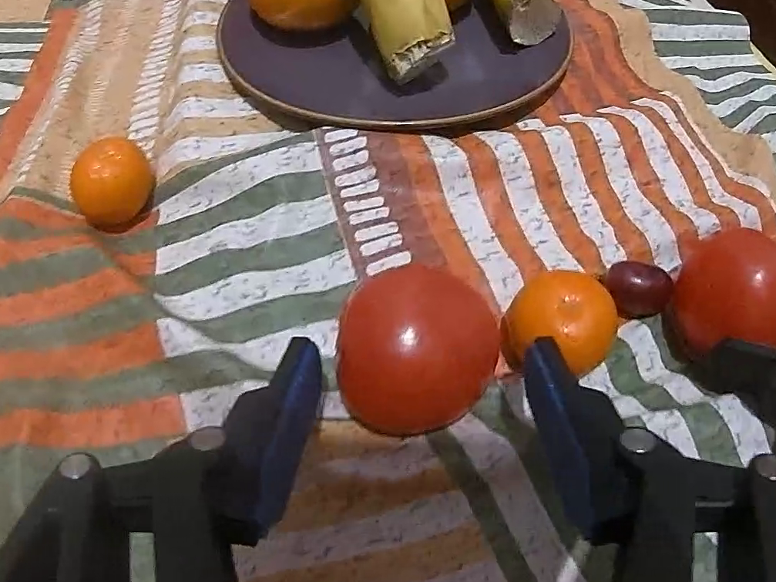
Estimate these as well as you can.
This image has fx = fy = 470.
<question>Who's farther from the camera here, the patchwork striped cloth or the dark round plate?
(a) the dark round plate (b) the patchwork striped cloth</question>
<answer>a</answer>
<question>how wide the red tomato-like fruit at <417, 337> is?
(a) 1.1 cm (b) 4.1 cm (c) 2.2 cm (d) 7.9 cm</question>
<answer>b</answer>
<question>Please tell me the depth of the red tomato-like fruit at <417, 337> as seen from the camera.
(a) 10.9 cm (b) 21.4 cm (c) 82.7 cm (d) 42.0 cm</question>
<answer>a</answer>
